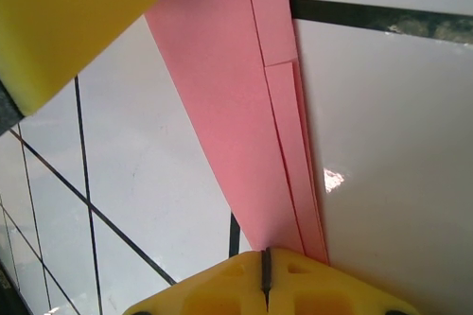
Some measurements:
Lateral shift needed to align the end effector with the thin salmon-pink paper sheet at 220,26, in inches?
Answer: 0.4 inches left
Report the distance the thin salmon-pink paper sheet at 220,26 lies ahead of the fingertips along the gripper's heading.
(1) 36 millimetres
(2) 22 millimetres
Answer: 2
